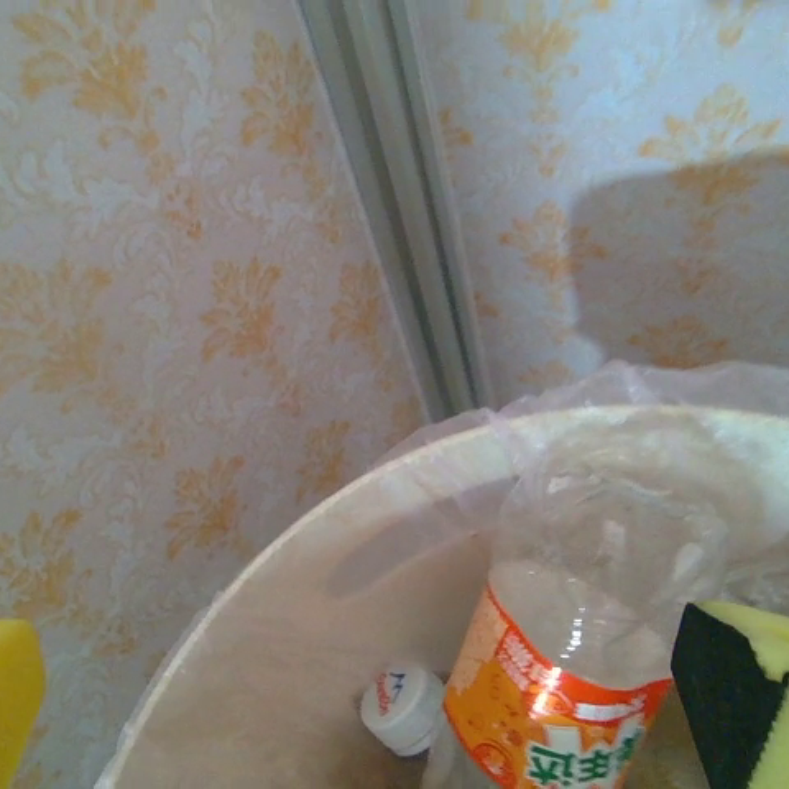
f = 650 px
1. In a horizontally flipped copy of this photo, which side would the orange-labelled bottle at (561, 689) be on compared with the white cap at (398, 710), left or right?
left
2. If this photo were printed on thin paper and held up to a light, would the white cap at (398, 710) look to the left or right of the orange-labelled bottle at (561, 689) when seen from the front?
left
